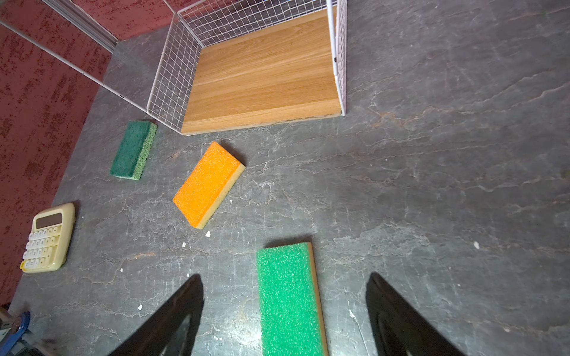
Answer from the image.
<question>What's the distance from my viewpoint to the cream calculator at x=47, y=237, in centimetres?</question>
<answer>42.6</answer>
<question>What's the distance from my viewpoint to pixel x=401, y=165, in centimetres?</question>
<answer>23.8</answer>
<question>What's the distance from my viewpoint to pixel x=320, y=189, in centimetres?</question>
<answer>26.5</answer>
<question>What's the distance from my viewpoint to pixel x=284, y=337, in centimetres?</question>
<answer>21.5</answer>
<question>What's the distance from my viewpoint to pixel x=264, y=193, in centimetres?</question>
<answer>29.3</answer>
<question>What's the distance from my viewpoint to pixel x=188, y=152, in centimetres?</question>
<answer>37.6</answer>
